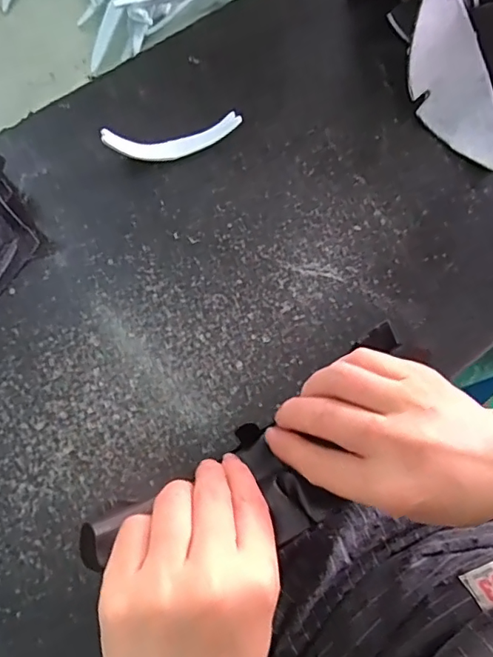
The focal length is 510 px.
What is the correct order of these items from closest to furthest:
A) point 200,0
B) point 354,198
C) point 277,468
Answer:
point 277,468 < point 354,198 < point 200,0

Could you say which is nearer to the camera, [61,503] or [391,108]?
[61,503]

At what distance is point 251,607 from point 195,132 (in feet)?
0.903

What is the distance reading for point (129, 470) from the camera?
0.291 metres

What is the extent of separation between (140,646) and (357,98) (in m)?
0.351

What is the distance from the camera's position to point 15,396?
0.967 ft

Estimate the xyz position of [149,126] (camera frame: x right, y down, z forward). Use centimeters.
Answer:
(-6.3, -13.3, 34.2)

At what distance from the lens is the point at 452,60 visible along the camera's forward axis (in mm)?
347

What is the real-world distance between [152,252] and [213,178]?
0.214 feet

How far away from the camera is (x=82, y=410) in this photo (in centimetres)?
29.7

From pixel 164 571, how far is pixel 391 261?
233 mm

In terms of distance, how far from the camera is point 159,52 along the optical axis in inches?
14.06

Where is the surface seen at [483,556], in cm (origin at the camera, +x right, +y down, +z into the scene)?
(16.8, 16.2, 35.7)

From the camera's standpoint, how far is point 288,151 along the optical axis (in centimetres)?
34.9

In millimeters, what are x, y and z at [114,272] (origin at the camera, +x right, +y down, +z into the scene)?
(-81, -34, 318)

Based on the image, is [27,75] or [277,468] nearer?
[277,468]

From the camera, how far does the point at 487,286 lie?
0.340 metres

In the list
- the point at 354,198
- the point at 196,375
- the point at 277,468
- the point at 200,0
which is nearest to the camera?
the point at 277,468

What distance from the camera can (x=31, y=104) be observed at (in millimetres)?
369

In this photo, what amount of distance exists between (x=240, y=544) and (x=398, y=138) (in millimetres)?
288

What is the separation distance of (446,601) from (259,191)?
0.298 meters

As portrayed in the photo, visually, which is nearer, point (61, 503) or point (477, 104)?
point (61, 503)

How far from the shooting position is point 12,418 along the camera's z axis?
29.2 cm
